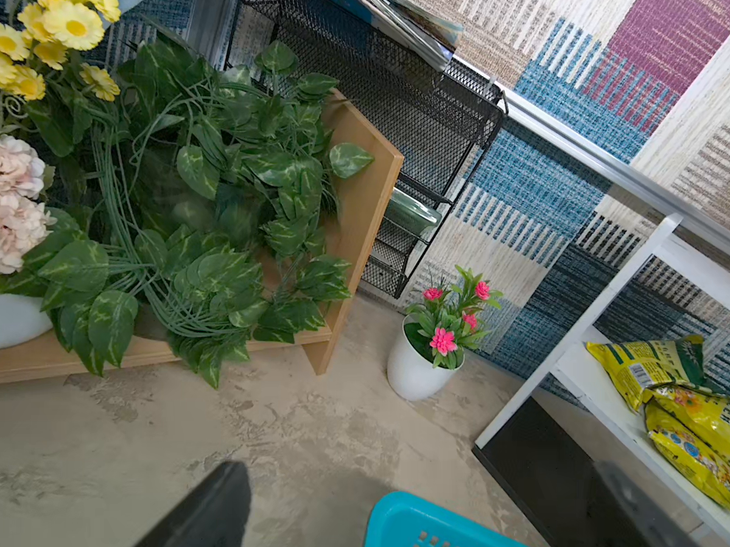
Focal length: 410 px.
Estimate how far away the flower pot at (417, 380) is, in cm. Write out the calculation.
Actual size ~ 8.3 cm
Opposite edges: (392, 350), (443, 387)
Size in the image = sqrt((443 - 392)**2 + (387 - 350)**2) = 63 px
Depth = focal length * actual size / size in the image = 410 * 8.3 / 63 = 54.0 cm
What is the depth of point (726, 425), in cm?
44.1
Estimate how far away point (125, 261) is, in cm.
29.8
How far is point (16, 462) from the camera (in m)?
0.320
